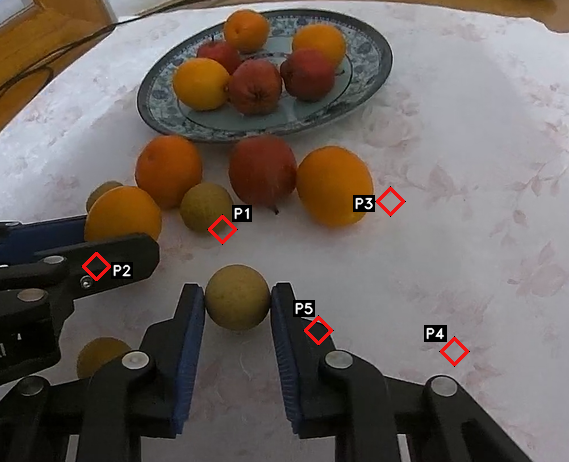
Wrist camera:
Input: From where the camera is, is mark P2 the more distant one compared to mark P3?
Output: no
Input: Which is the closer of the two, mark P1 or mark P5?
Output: Mark P5 is closest.
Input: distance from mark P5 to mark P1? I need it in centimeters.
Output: Looks like 8.3cm.
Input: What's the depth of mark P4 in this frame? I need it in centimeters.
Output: Somewhere near 11.5cm.
